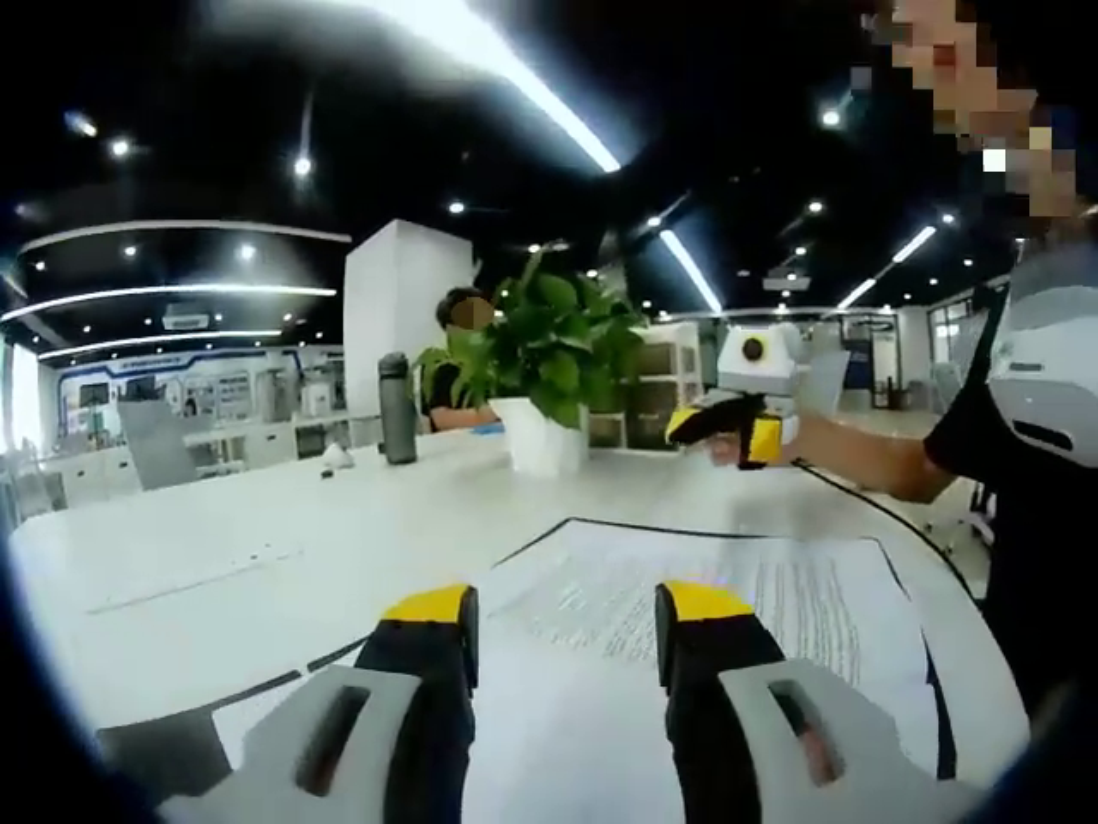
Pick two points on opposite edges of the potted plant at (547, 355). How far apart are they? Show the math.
Physical size ≈ 26.1 cm
Edge pixels: (498, 413), (604, 290)
Size in pixels = sqrt((604 - 498)^2 + (413 - 290)^2) = 162 px
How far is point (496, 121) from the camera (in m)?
2.02
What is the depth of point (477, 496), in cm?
47.6
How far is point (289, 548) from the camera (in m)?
0.28
